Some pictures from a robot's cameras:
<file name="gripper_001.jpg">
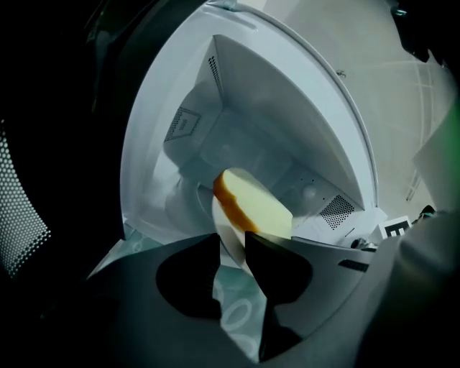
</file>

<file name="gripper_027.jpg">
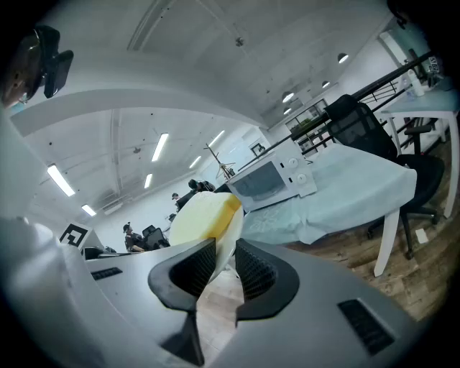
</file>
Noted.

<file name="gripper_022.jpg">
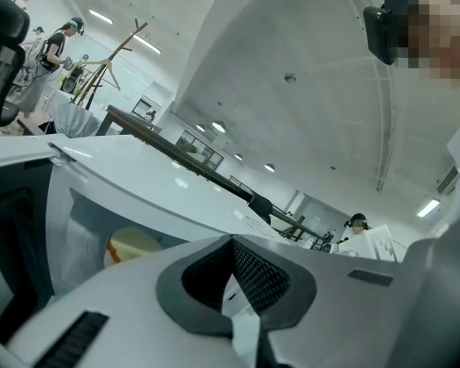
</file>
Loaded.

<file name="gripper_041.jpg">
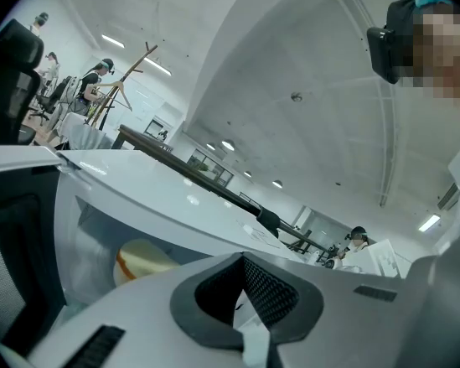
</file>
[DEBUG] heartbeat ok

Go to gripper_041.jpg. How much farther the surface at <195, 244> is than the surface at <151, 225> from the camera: 2.5 centimeters.
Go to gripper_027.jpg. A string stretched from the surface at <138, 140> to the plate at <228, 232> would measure 385.7 centimeters.
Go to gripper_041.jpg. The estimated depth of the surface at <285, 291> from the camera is 5.5 centimeters.
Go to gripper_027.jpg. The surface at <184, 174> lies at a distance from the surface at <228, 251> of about 590.7 centimeters.
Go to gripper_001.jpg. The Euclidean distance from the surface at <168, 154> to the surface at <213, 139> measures 15.9 centimeters.
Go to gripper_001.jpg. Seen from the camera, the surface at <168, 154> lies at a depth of 17.7 centimeters.
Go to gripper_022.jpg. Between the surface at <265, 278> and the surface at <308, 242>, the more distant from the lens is the surface at <308, 242>.
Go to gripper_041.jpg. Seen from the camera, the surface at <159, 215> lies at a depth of 12.5 centimeters.
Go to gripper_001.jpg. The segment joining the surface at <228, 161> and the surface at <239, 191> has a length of 21.9 centimeters.
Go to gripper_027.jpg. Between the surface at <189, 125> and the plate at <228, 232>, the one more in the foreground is the plate at <228, 232>.
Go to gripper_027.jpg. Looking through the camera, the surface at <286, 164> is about 40.8 centimeters away.
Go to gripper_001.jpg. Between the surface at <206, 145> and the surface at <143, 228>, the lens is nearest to the surface at <143, 228>.
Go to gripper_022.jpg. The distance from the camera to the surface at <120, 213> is 11.7 centimeters.
